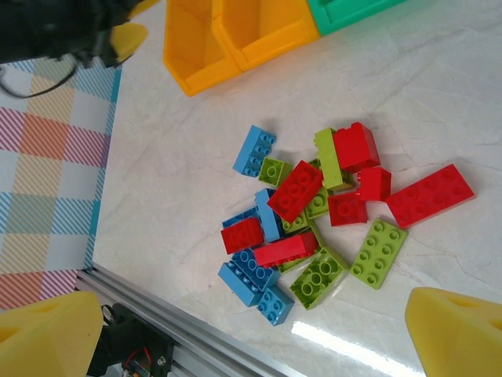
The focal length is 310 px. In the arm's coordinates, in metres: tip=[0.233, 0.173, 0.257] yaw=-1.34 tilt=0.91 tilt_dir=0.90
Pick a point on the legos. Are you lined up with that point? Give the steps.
Legos: pixel (314, 213)
Going straight down, the gripper lands at: (421, 270)
Offset right in the picture ≈ -0.102 m
Offset up in the picture ≈ 0.062 m
Picture right, in the arm's axes = (cos(yaw), sin(yaw)) = (cos(-1.34), sin(-1.34)) = (0.229, -0.973)
Picture up, in the arm's axes = (-sin(yaw), cos(yaw)) = (0.973, 0.229)
Move = offset right · picture right + offset up · picture up = -0.102 · (0.229, -0.973) + 0.062 · (0.973, 0.229) = (0.037, 0.113) m
Target = tip + move = (0.233, 0.173) + (0.037, 0.113) = (0.270, 0.286) m
Length of the move = √(0.037² + 0.113²) = 0.119 m
Lined up (within 0.02 m)? 0.119 ≥ 0.02, so no
